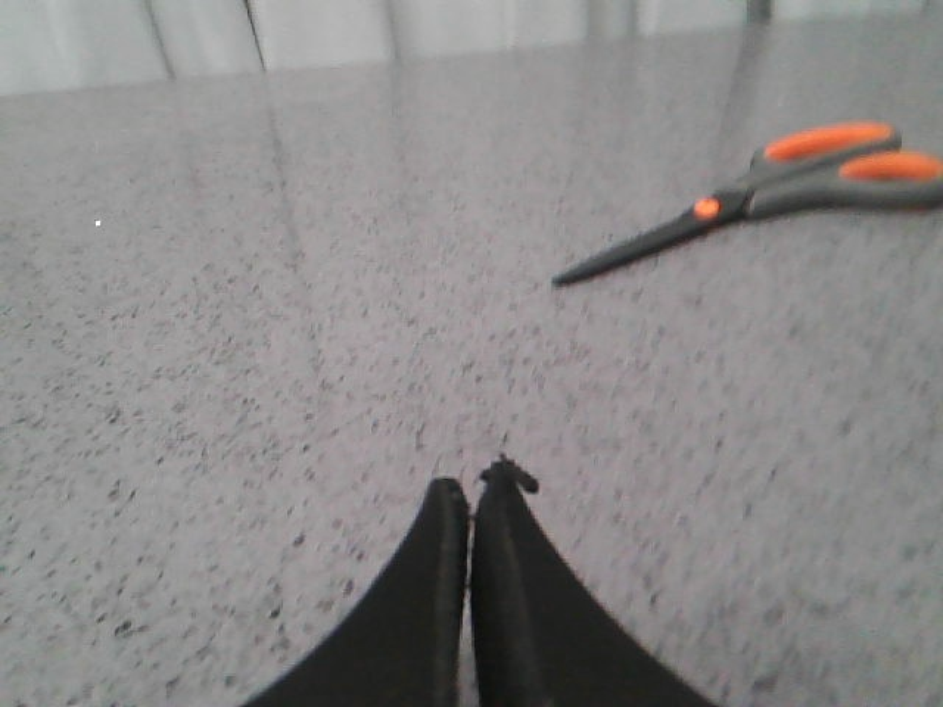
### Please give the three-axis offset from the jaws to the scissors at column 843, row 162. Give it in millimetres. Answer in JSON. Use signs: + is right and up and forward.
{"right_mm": 172, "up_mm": 24, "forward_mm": 238}

